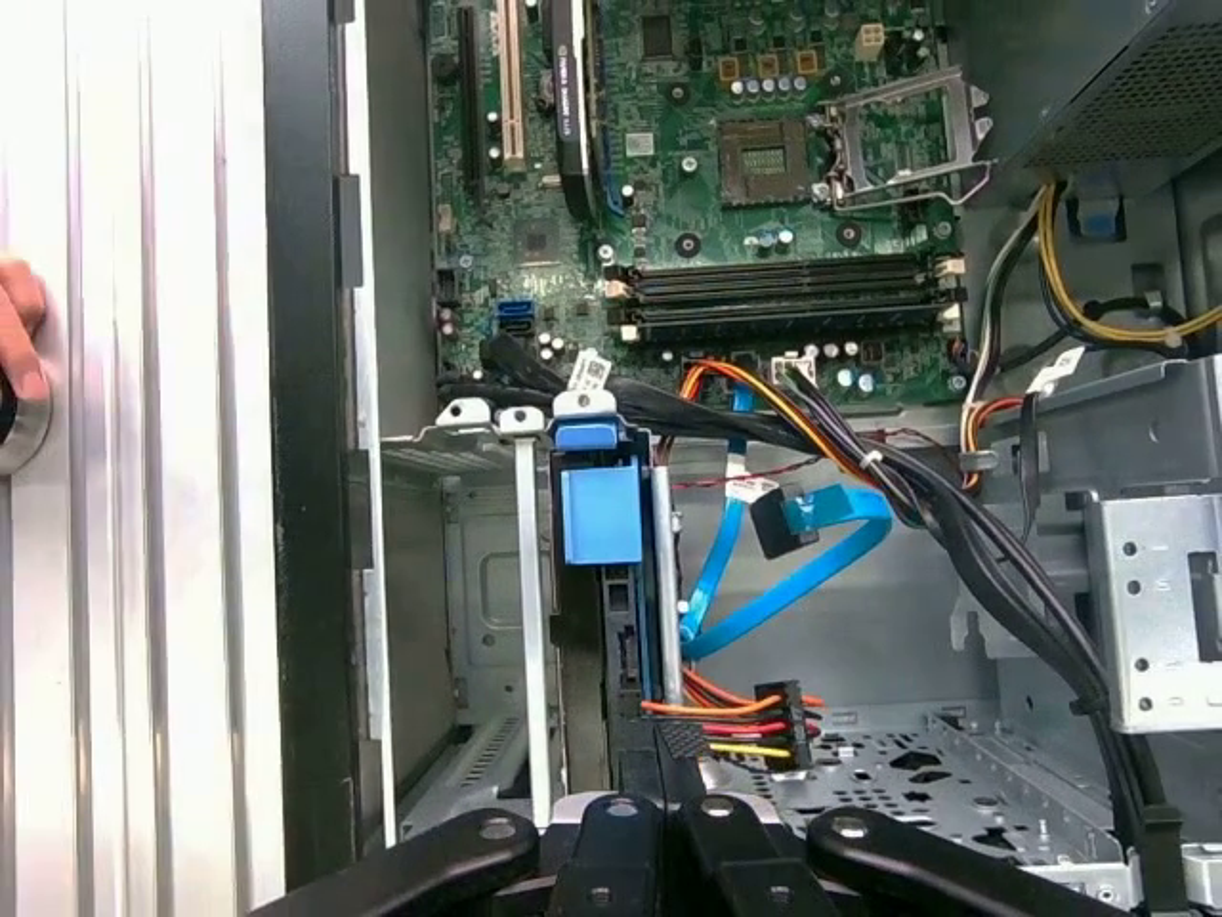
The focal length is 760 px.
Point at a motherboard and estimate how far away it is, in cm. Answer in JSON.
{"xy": [659, 170], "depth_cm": 35.9}
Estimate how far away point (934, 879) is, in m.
0.097
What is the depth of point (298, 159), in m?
0.202
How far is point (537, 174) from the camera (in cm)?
36.1
